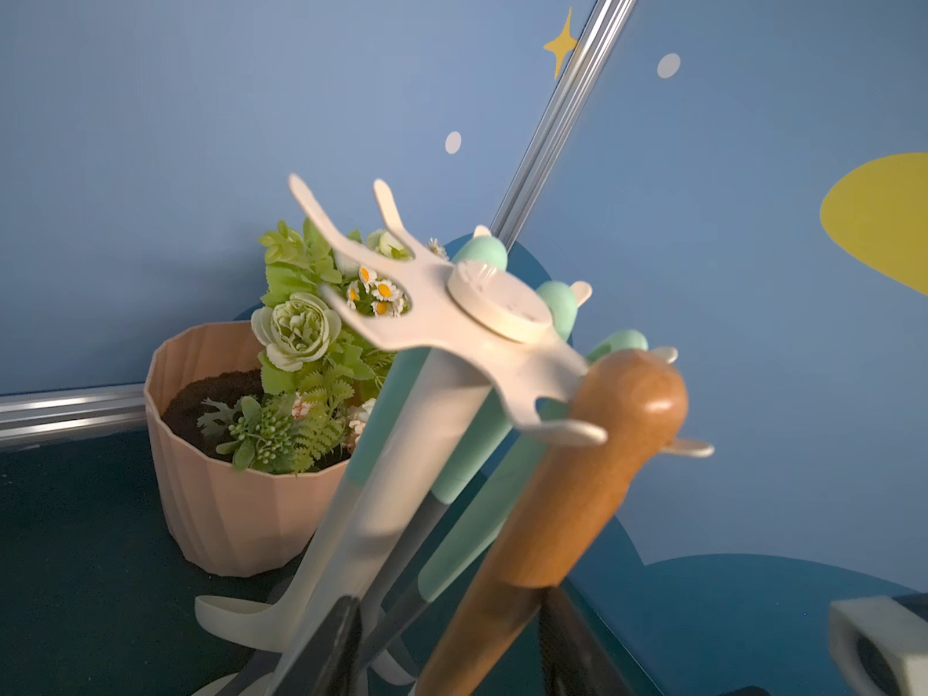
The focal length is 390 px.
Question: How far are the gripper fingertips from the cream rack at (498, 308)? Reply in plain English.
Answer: About 6.7 cm.

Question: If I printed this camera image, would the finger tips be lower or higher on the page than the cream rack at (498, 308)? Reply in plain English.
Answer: The finger tips are lower in the camera image.

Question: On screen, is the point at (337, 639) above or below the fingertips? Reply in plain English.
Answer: In the photo, the point at (337, 639) is below the fingertips.

